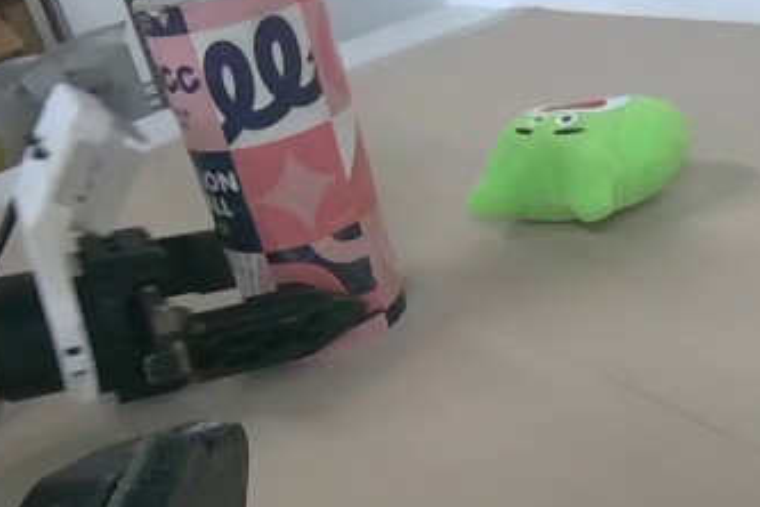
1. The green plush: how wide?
5.6cm
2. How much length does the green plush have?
10.0cm
